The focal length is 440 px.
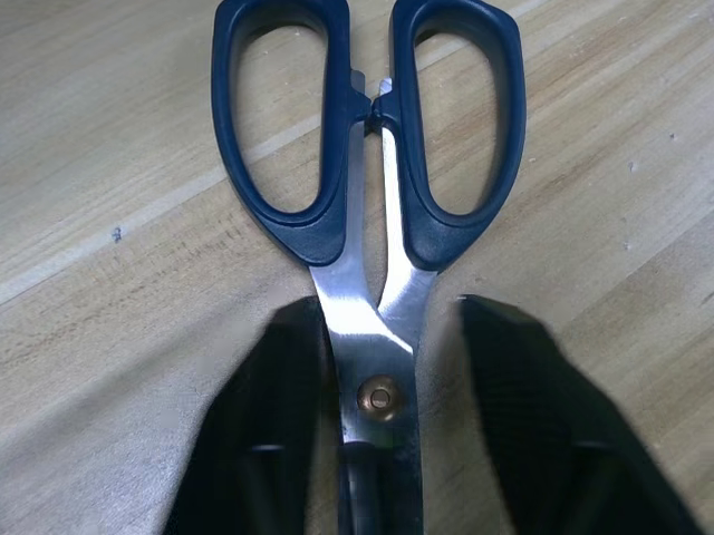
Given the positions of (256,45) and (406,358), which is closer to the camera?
(406,358)

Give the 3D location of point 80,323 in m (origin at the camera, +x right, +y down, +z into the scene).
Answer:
(-0.064, 0.013, 0.101)

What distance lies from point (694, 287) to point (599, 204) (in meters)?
0.032

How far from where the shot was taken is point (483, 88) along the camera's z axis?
0.125 m

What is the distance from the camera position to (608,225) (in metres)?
0.117

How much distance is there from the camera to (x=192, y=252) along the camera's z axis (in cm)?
10.7

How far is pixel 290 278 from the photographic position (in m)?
0.107

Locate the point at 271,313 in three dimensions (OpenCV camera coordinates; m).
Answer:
(-0.020, 0.010, 0.104)

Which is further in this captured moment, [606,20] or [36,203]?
[606,20]

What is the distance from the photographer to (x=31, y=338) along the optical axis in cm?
9.9

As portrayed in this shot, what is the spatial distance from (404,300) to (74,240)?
81mm

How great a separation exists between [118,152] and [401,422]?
0.098m

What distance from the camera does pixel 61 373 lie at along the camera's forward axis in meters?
0.098

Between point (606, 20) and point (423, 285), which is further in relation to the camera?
point (606, 20)

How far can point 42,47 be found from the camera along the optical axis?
0.389 ft

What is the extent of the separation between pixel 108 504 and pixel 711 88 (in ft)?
0.644

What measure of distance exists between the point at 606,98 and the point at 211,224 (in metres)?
0.118

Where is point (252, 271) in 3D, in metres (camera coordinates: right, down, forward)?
(-0.025, 0.000, 0.107)

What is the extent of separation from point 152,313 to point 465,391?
0.075 metres

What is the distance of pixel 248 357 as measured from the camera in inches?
3.55

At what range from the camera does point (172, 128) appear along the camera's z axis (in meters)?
0.115
